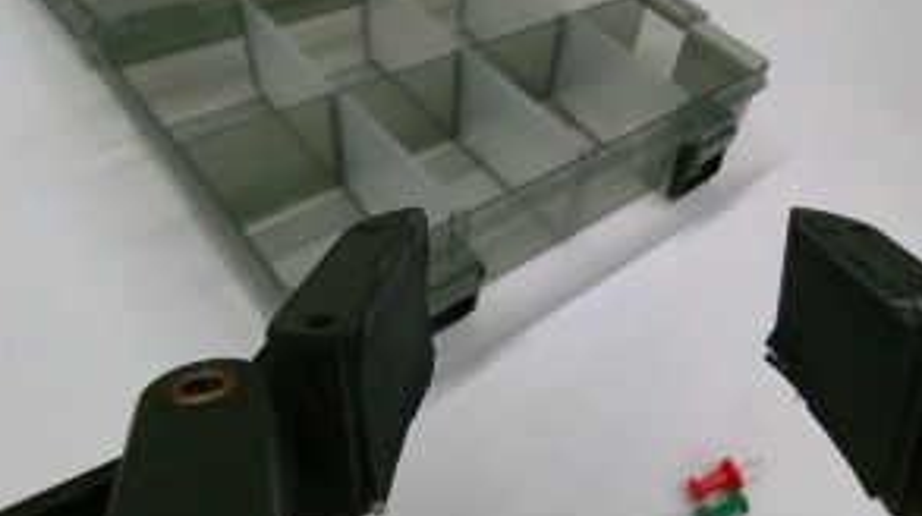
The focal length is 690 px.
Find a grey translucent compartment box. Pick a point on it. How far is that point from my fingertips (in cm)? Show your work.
Where the fingertips would meet: at (593, 231), depth ~ 10.8 cm
Grey translucent compartment box: at (376, 48), depth ~ 27.8 cm
Ahead = object depth - fingertip depth = 27.8 - 10.8 = 17.0 cm
Right of the fingertips ~ -8.1 cm
Down from the fingertips ~ -8.2 cm
Straight-line distance = sqrt(ahead**2 + right**2 + down**2) = sqrt(17.0**2 + (-8.1)**2 + (-8.2)**2) = 20.5 cm
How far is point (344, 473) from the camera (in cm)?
7.6
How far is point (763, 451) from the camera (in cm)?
19.8
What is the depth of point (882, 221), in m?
0.274
